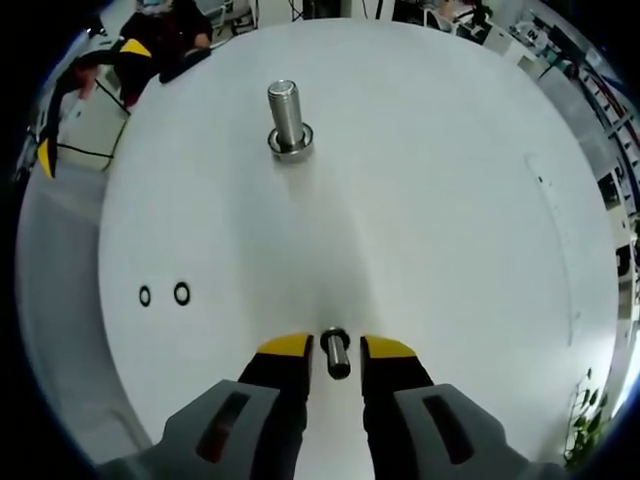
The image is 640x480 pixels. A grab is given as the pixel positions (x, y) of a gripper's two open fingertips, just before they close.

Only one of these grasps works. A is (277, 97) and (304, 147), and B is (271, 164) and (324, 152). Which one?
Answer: A

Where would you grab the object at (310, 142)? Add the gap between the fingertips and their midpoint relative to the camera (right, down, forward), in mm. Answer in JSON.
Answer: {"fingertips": [[259, 124], [317, 115]], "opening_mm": 41, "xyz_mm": [-28, -88, 128]}

